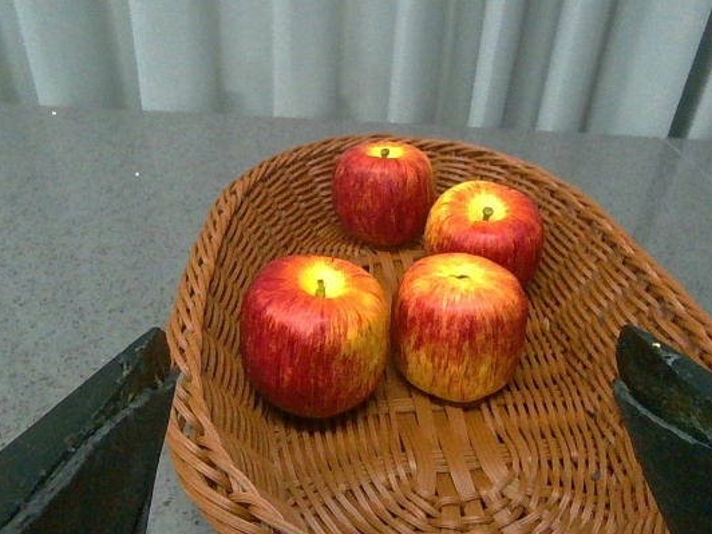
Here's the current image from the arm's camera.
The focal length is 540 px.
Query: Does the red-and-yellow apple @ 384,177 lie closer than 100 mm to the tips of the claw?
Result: no
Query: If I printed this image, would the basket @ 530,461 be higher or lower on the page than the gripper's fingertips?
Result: lower
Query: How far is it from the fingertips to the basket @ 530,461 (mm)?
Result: 176
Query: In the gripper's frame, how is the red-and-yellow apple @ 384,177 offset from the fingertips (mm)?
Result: 23 to the right / 76 down / 232 forward
